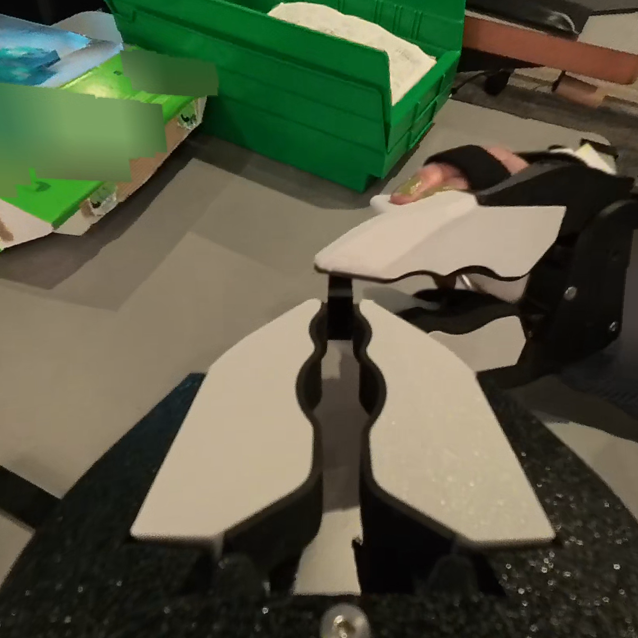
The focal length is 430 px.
Q1. How much extra distance from the camera does the green bin at (272, 57) have compared with the grey table at (107, 349)?
A. 22 millimetres
B. 73 millimetres
C. 49 millimetres
D. 32 millimetres
A1. B. 73 millimetres

Q2. The spot at (462, 254) or the spot at (157, 434), which one's closer?
A. the spot at (157, 434)
B. the spot at (462, 254)
A2. A. the spot at (157, 434)

Q3. Hey, which is nearer the camera, the spot at (64, 1) or the spot at (260, 280)?
A. the spot at (260, 280)
B. the spot at (64, 1)
A3. A. the spot at (260, 280)

Q4. Which object has the greater depth, the spot at (614, 66) or the spot at (435, 238)?
A. the spot at (435, 238)
B. the spot at (614, 66)
A4. B. the spot at (614, 66)

Q5. how far apart the grey table at (107, 349) and the spot at (247, 403)
A. 509 millimetres
B. 238 millimetres
C. 112 millimetres
A5. B. 238 millimetres

Q6. is the spot at (247, 403) further away than 40 millimetres from cam
A. Yes
B. No
A6. A. Yes

